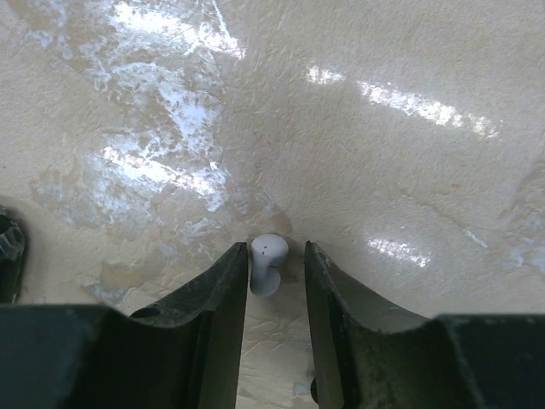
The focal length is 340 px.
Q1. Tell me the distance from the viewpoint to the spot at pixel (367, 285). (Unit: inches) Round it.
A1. It's roughly 6 inches from the lens.

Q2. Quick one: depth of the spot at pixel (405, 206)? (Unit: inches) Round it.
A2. Somewhere near 6 inches.

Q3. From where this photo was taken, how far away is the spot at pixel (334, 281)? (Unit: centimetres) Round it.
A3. Depth: 10 centimetres.

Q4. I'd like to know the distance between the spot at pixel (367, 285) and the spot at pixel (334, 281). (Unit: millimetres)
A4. Straight line: 63 millimetres.

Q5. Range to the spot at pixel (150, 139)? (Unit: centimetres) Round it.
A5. It's 15 centimetres away.

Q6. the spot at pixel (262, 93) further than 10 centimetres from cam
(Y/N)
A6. Y.

